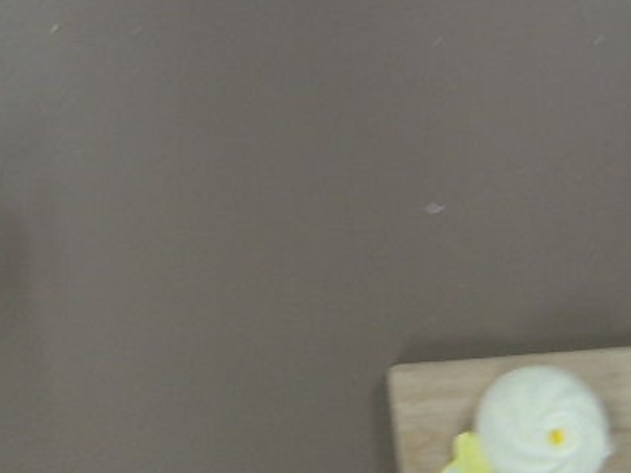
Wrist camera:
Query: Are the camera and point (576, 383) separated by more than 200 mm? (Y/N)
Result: Y.
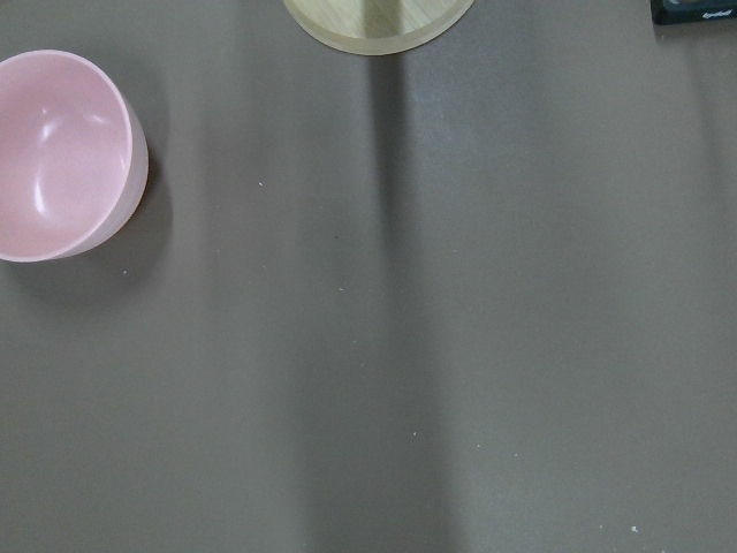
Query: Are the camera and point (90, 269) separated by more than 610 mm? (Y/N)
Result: N.
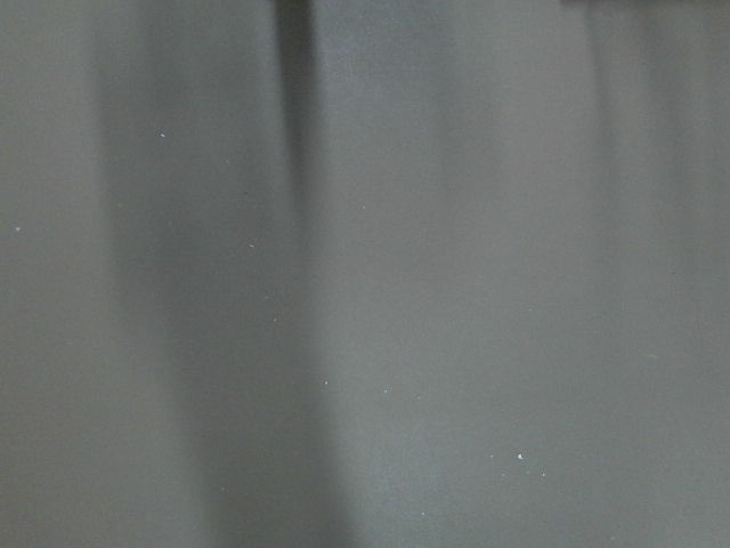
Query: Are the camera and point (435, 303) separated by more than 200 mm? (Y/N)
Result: Y.
